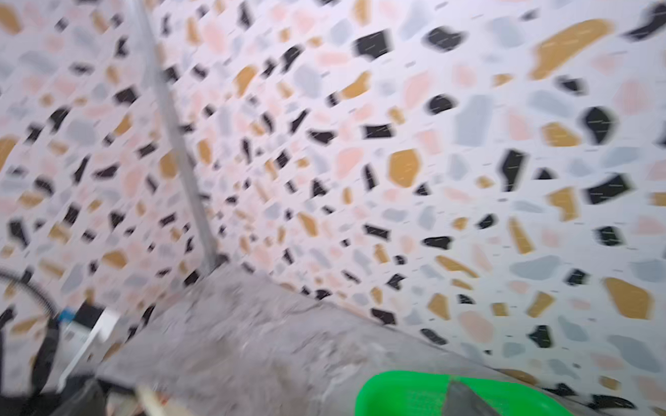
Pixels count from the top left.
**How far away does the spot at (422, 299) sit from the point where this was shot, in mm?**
roughly 690 mm

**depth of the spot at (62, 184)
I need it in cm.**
roughly 63.5 cm

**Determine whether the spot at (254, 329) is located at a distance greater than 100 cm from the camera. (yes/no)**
no

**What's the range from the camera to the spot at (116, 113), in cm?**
roughly 70.7 cm

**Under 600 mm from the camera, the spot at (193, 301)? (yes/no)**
no

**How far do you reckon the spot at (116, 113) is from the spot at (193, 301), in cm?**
roughly 47.2 cm

